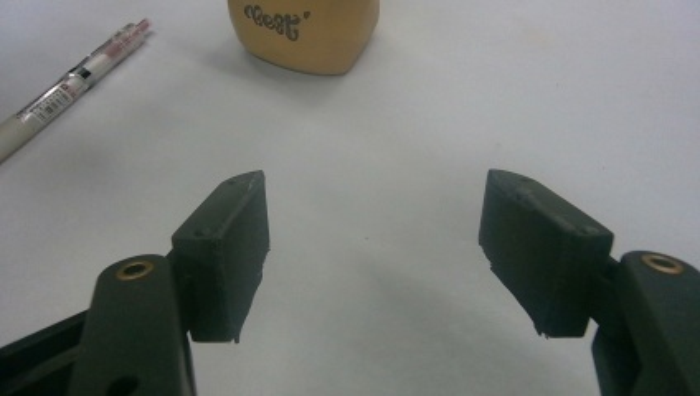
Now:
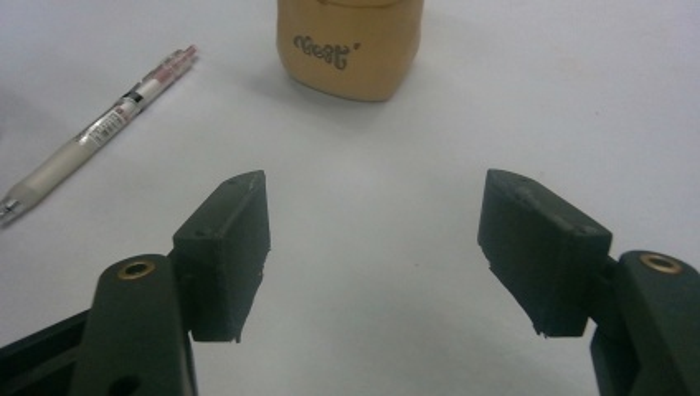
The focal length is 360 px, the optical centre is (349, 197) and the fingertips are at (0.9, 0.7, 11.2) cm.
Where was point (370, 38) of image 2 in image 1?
[320, 6]
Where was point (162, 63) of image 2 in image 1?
[112, 37]
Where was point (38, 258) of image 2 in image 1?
out of view
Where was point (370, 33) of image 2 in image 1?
[320, 1]
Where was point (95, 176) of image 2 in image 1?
[39, 155]
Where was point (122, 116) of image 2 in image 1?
[69, 92]
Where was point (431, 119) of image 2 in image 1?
[390, 92]
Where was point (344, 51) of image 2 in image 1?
[294, 21]
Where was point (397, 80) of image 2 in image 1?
[355, 52]
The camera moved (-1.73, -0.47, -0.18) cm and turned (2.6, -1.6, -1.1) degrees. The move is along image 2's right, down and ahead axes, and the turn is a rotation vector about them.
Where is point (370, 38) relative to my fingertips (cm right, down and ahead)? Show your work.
Match in image 1: (320, 6)
Lens distortion: small
With the camera's turn undone = (320, 6) rotated by (-2.6, 1.6, 1.1) degrees = (334, 26)
Shift in x = 334 - 370 = -36 px
Pixels from centre = 334 - 349 = -15 px
Depth = (focal length · move right - pixels from centre · move ahead) / shift = (360 · (-1.73) - (-15) · (-0.18)) / (-36) = (-622.8 - 2.7) / (-36) = -625.5 / (-36) = 17.4 cm
Right of the camera = (x - centre x) · depth / focal length = (370 - 349) · 17.4 / 360 = 1.0 cm
Down from the camera = (y - centre y) · depth / focal length = (38 - 197) · 17.4 / 360 = -7.7 cm
Offset = (right, down, depth) - fingertips = (1.0, -7.7, 17.4) - (0.9, 0.7, 11.2) = (0.1, -8.4, 6.2) cm
Between the fingers? no
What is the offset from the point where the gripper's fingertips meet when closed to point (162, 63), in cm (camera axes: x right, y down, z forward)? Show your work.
Match in image 1: (112, 37)
Lens distortion: small
With the camera's turn undone = (112, 37) rotated by (-2.6, 1.6, 1.1) degrees = (133, 55)
Shift in x = 133 - 162 = -29 px
Pixels from centre = 133 - 349 = -216 px
Depth = (focal length · move right - pixels from centre · move ahead) / shift = (360 · (-1.73) - (-216) · (-0.18)) / (-29) = (-622.8 - 38.88) / (-29) = -661.68 / (-29) = 22.8 cm
Right of the camera = (x - centre x) · depth / focal length = (162 - 349) · 22.8 / 360 = -11.8 cm
Down from the camera = (y - centre y) · depth / focal length = (63 - 197) · 22.8 / 360 = -8.5 cm
Offset = (right, down, depth) - fingertips = (-11.8, -8.5, 22.8) - (0.9, 0.7, 11.2) = (-12.7, -9.2, 11.6) cm
Between the fingers? no
